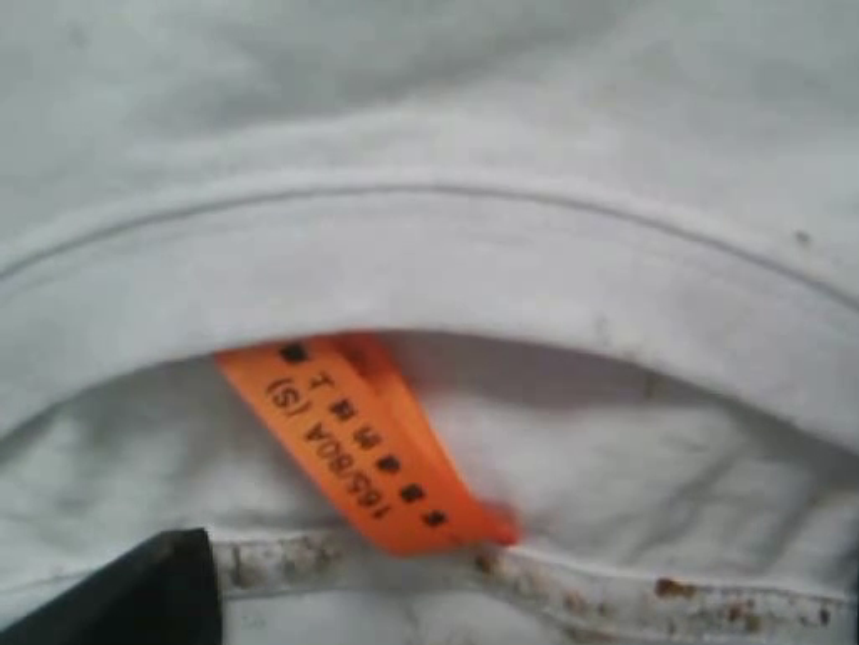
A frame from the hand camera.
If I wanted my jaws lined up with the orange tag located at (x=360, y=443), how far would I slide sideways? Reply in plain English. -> The lateral shift required before the jaws line up with the orange tag located at (x=360, y=443) is 2.4 cm left.
